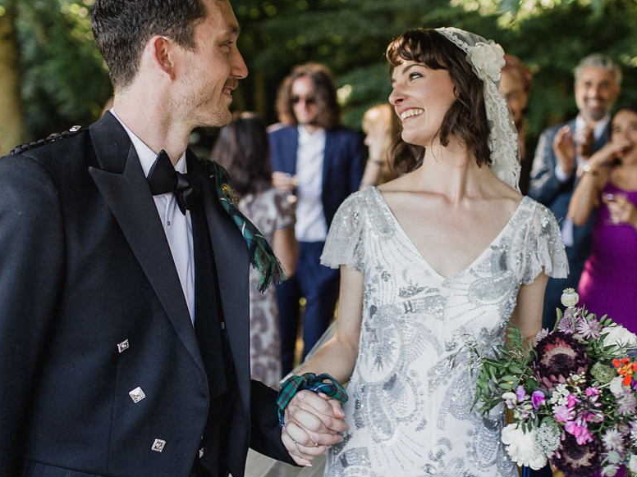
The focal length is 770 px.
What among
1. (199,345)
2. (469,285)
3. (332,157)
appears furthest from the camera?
(332,157)

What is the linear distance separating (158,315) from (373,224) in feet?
2.96

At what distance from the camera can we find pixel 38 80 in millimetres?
14304

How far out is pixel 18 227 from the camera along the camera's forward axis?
1585 mm

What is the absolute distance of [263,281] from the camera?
2120 millimetres

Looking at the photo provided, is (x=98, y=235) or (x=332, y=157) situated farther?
(x=332, y=157)

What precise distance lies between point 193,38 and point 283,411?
1012 millimetres

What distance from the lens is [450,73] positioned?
2527 mm

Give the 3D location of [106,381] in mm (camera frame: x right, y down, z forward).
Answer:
(-458, 311, 1714)

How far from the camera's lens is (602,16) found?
12911 millimetres

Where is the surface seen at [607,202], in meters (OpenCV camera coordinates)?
(1.76, -0.22, 4.60)

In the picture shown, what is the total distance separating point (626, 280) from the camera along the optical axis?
15.1 ft

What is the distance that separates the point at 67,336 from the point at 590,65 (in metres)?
4.31

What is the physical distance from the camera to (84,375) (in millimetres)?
1686

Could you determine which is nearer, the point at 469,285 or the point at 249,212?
the point at 469,285

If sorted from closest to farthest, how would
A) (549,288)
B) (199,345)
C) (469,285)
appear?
(199,345) → (469,285) → (549,288)

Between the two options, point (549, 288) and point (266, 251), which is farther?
point (549, 288)

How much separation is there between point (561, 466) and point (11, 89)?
9279 mm

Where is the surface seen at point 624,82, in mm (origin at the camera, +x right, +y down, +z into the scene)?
(5432, -2783, 13416)

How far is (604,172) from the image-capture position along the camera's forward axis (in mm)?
4639

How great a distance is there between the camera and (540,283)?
251 centimetres

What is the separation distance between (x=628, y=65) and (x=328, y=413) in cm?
1295

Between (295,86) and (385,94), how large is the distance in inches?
265
